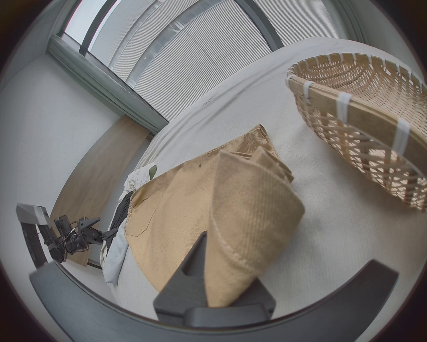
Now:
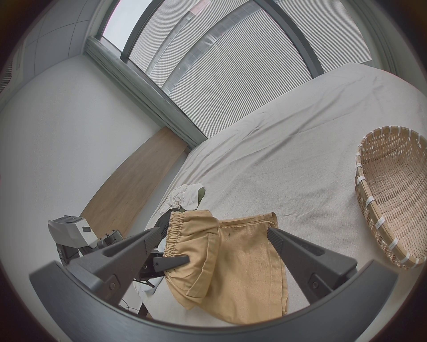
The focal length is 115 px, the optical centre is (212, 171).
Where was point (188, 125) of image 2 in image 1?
[148, 111]
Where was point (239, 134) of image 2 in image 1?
[194, 109]
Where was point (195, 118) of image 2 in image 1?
[155, 103]
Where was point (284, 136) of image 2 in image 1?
[230, 98]
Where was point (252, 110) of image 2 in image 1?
[211, 88]
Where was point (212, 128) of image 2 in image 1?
[174, 112]
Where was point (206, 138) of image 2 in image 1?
[168, 122]
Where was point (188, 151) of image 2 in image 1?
[150, 138]
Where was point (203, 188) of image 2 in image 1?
[155, 166]
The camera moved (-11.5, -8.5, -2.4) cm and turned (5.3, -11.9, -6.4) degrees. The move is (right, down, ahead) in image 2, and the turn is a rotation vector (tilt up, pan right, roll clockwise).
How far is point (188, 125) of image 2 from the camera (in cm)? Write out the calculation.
In image 1: (148, 111)
Lens distortion: too large to triangulate
Depth by eye ≈ 129.7 cm
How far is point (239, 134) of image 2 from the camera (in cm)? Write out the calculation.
In image 1: (194, 109)
Lens distortion: too large to triangulate
Depth by eye ≈ 77.5 cm
